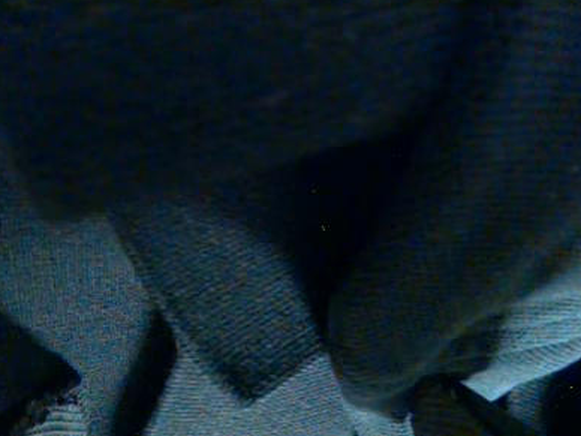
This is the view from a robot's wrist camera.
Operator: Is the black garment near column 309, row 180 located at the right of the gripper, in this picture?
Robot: Yes.
